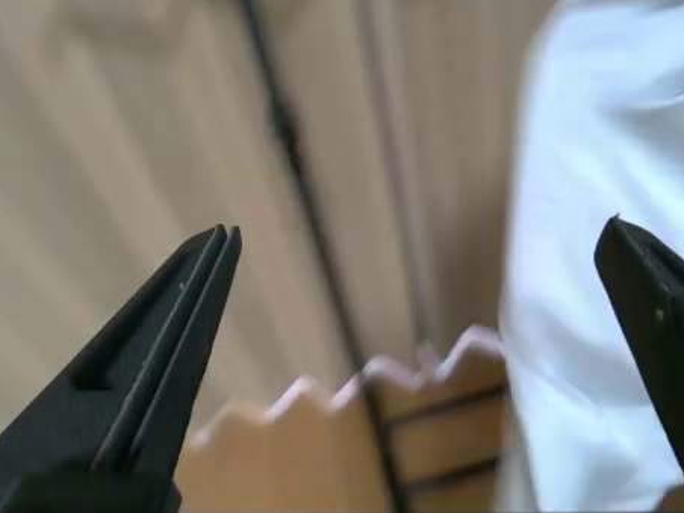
- What is the distance between the camera and the spot at (244, 301)?
a: 107.1 centimeters
b: 214.0 centimeters
- a: 107.1 centimeters
- Which is at a greater distance from the camera, the spot at (21, 388) or the spot at (182, 21)?
a: the spot at (182, 21)
b: the spot at (21, 388)
- b: the spot at (21, 388)
- Camera-to-spot at (211, 182) range?
a: 19.6 centimeters
b: 41.5 centimeters
c: 87.9 centimeters
d: 186.0 centimeters
- c: 87.9 centimeters
- How far back from the lens is the spot at (469, 146)?
a: 151.8 centimeters
b: 90.4 centimeters
- b: 90.4 centimeters
- How far from the camera would you say the spot at (123, 239) is?
a: 235.5 centimeters
b: 148.4 centimeters
c: 374.0 centimeters
d: 93.4 centimeters
- d: 93.4 centimeters
